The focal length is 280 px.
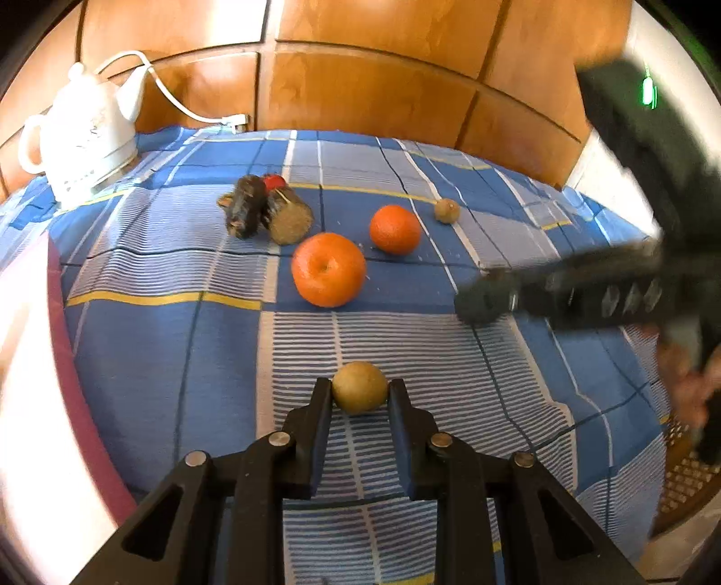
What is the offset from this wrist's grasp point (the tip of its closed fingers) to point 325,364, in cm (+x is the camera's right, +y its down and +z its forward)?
(-1.7, -0.9, 0.8)

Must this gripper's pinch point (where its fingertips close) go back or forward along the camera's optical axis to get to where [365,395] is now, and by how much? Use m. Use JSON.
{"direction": "back", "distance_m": 0.022}

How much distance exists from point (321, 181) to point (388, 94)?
274mm

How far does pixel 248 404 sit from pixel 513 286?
0.130m

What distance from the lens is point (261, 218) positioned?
6.80 inches

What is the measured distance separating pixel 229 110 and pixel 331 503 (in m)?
0.526

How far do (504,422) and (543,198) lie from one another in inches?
19.82

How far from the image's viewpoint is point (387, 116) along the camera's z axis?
39.9 cm

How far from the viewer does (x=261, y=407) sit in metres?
0.116

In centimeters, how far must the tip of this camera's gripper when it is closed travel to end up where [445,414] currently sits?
4.9

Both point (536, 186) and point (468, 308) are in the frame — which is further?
point (536, 186)

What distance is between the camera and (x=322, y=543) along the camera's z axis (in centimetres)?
8.3

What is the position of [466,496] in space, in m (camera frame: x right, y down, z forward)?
(0.026, 0.044, 0.052)

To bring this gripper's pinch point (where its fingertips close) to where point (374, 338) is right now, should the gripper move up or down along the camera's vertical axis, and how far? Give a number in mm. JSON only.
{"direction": "up", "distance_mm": 21}

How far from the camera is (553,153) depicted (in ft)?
1.534

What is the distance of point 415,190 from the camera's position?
291mm

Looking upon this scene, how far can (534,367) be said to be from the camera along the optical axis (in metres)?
0.163

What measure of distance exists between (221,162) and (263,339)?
250mm

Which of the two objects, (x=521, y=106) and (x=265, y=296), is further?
(x=521, y=106)

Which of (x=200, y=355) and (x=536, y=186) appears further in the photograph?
(x=536, y=186)

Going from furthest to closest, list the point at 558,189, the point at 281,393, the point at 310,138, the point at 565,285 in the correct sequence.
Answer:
the point at 558,189
the point at 310,138
the point at 281,393
the point at 565,285

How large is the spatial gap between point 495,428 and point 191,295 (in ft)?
0.629

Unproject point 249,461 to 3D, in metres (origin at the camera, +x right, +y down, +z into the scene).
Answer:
(-0.030, 0.041, 0.064)

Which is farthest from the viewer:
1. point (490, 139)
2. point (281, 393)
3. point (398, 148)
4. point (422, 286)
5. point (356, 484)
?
point (490, 139)

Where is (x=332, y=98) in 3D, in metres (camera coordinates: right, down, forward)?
(-0.043, -0.361, 0.359)

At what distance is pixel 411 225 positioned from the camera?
7.42 inches

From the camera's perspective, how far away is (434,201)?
28.4 cm
